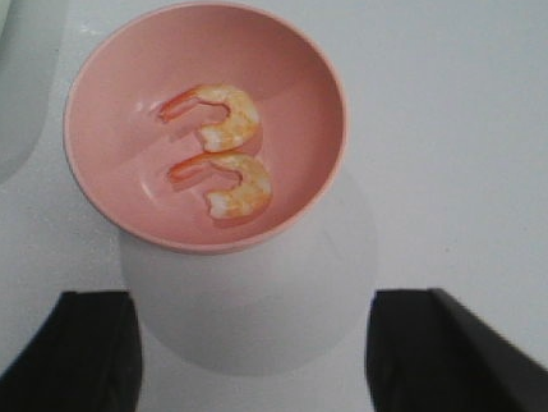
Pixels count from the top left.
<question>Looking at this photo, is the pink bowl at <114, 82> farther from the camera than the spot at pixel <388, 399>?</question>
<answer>Yep.</answer>
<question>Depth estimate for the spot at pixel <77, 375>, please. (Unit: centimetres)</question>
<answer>8.8 centimetres.</answer>
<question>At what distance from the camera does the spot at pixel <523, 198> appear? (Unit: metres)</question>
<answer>0.357 metres.</answer>
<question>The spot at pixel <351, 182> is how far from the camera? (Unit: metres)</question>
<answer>0.354 metres.</answer>
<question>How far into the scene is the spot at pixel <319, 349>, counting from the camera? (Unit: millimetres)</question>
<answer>321 millimetres.</answer>
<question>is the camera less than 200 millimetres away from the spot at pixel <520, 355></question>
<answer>Yep.</answer>
